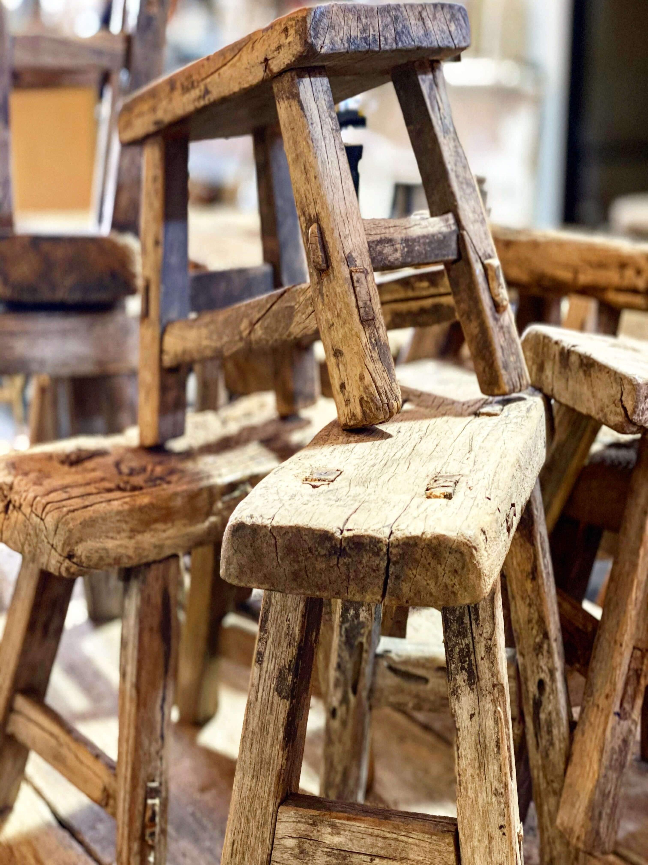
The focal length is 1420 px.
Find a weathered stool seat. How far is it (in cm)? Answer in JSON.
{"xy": [395, 506], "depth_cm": 109.3}
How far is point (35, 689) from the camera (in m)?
1.53
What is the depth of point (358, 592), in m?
1.06
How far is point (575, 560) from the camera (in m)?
1.57
